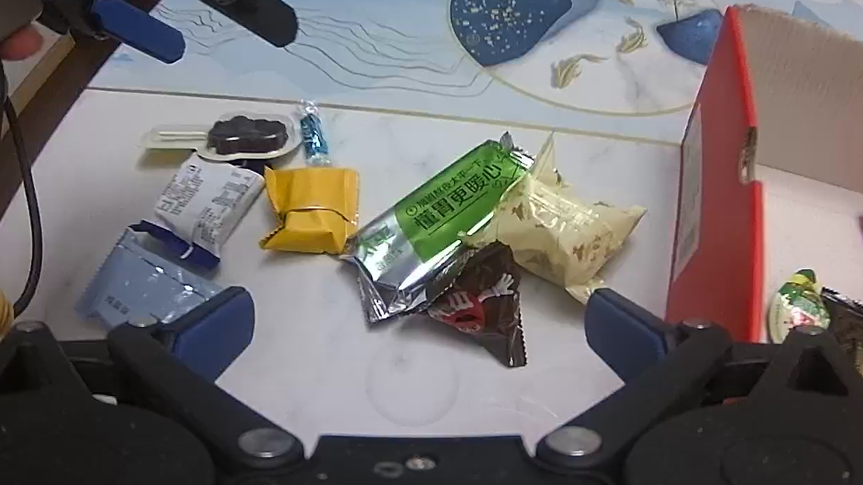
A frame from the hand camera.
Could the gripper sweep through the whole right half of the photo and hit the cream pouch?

yes

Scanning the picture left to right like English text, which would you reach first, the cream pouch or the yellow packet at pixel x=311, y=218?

the yellow packet

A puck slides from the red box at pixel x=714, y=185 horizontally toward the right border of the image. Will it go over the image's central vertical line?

no

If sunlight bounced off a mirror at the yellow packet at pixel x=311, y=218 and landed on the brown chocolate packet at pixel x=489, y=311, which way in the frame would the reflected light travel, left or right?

right

